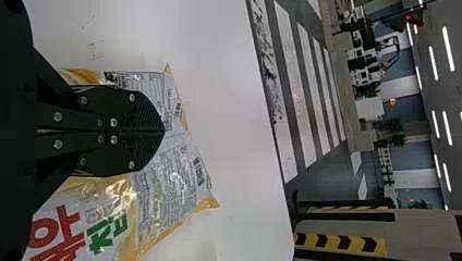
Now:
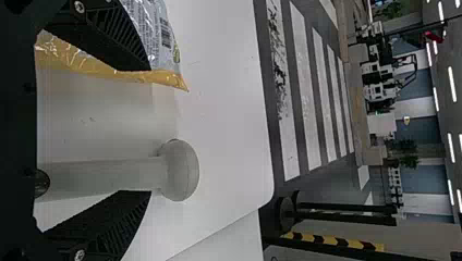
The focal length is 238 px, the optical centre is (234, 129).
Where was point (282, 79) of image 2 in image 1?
[273, 82]
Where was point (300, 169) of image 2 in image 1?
[297, 168]
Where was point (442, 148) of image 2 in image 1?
[427, 125]
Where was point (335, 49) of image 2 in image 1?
[320, 40]
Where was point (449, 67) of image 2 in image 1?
[429, 47]
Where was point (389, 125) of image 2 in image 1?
[377, 109]
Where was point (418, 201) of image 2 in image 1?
[408, 177]
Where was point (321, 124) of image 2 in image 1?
[314, 119]
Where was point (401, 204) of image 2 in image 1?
[392, 182]
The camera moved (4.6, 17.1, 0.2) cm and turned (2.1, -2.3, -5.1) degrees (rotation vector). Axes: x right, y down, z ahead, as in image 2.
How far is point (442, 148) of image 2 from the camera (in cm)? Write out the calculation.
Match in image 1: (427, 125)
Lens distortion: small
Corrected for the turn = (427, 125) rotated by (-2.1, 2.3, 5.1) degrees = (443, 152)
Shift in y = 152 - 148 = 4 px, too small to triangulate
Depth: about 1147.6 cm
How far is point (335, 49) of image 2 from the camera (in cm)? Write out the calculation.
Match in image 1: (320, 40)
Lens distortion: small
Corrected for the turn = (320, 40) rotated by (-2.1, 2.3, 5.1) degrees = (337, 57)
Shift in y = 57 - 49 = 8 px, too small to triangulate
Depth: about 522.3 cm
